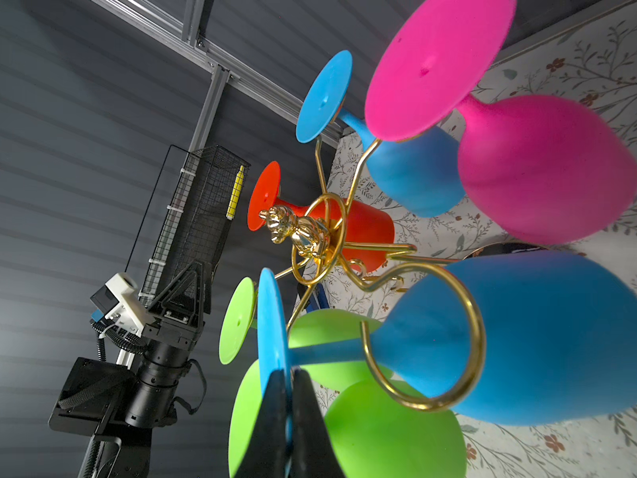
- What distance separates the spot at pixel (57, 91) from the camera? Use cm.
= 49.6
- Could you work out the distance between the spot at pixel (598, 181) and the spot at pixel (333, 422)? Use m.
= 0.218
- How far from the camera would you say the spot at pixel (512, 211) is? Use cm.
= 19.3
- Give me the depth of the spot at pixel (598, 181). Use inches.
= 6.9
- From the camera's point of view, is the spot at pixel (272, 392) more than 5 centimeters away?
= yep
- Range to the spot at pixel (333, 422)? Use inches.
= 7.6
